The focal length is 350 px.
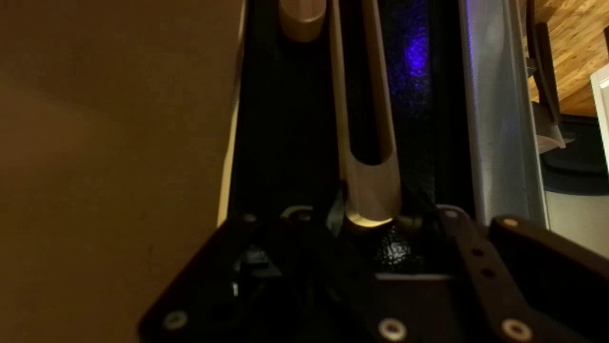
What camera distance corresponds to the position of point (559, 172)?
289.3 cm

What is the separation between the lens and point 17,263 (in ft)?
0.432

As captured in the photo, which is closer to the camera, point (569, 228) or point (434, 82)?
point (434, 82)

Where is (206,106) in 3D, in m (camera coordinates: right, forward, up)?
(-0.046, 0.159, 0.030)

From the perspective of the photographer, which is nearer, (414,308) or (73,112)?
(414,308)

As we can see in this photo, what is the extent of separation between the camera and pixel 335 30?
0.606ft

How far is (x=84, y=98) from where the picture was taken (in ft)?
0.502

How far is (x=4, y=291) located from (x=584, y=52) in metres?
3.227

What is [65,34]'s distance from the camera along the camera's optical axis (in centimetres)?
16.1

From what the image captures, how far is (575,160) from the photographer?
2778 millimetres

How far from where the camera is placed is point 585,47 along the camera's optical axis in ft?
7.907

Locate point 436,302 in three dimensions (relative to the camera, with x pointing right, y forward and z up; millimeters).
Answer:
(32, 87, -33)

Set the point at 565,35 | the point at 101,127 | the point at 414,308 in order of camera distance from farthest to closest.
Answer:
the point at 565,35, the point at 101,127, the point at 414,308

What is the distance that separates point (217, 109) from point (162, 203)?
48 millimetres

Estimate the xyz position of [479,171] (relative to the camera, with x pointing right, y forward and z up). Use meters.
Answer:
(0.095, 0.192, 0.000)

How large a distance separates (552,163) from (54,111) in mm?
3489

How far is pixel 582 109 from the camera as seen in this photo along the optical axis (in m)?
3.047

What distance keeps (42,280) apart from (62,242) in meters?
0.015

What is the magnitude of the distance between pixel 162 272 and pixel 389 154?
11.1cm

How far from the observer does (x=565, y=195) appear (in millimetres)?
3149

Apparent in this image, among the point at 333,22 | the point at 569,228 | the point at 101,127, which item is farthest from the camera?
the point at 569,228

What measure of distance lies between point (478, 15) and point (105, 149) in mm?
227

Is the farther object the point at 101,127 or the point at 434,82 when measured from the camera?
the point at 434,82
